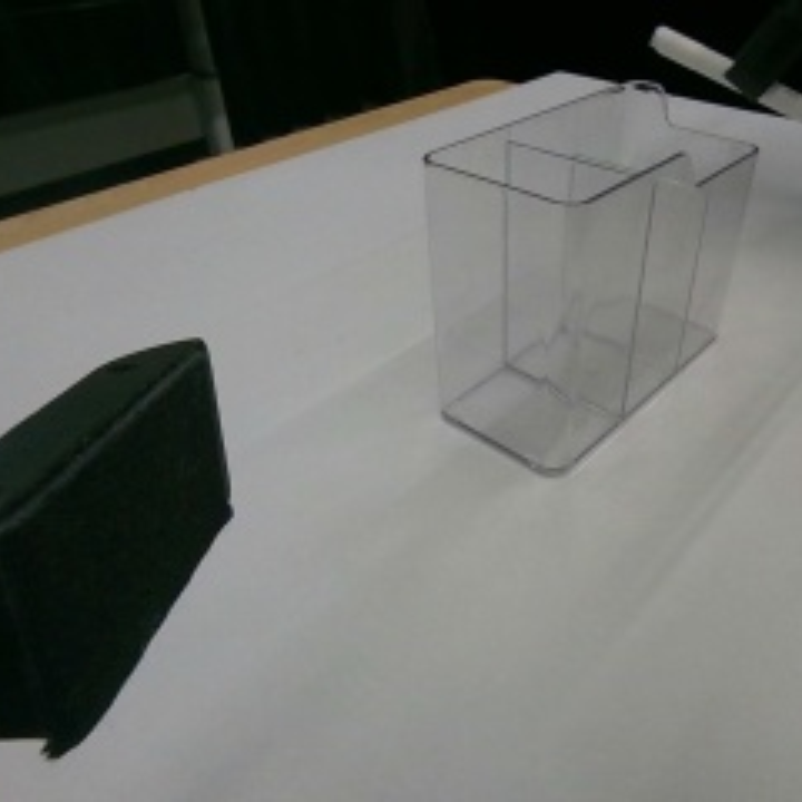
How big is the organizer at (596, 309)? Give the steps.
True span: about 13.0 cm
Edges: (586, 97), (608, 431)
Span in pixels = sqrt((608 - 586)^2 + (431 - 97)^2) = 335 px
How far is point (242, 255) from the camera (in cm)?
39.8
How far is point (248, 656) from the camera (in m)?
0.200
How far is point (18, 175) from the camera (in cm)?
158.3
